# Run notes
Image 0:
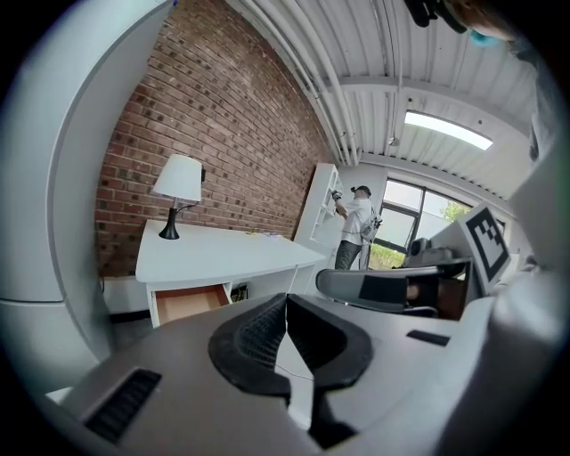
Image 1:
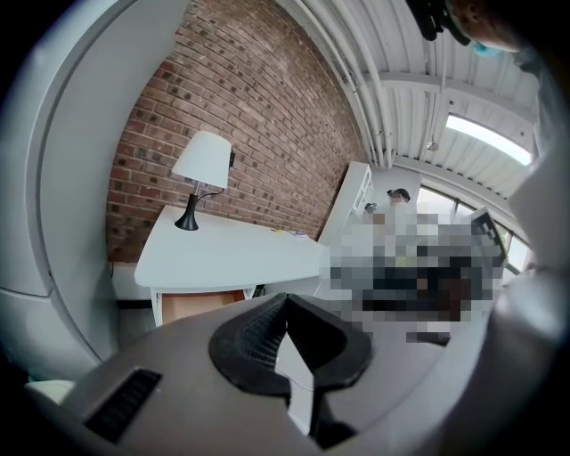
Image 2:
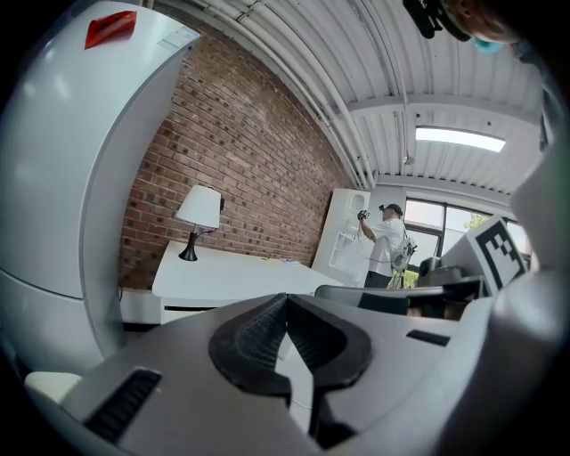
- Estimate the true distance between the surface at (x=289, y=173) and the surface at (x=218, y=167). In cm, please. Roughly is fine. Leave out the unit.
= 75
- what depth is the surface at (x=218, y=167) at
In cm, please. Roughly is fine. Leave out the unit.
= 88
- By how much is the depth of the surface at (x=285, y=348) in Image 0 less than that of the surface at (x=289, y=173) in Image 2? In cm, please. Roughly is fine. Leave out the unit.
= 54
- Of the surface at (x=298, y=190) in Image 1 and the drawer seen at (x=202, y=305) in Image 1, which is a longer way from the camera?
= surface at (x=298, y=190) in Image 1
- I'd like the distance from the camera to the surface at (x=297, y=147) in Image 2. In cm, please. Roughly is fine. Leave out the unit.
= 141
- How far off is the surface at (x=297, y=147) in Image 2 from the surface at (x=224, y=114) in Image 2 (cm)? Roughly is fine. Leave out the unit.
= 86
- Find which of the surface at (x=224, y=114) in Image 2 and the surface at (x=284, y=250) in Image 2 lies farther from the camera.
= surface at (x=284, y=250) in Image 2
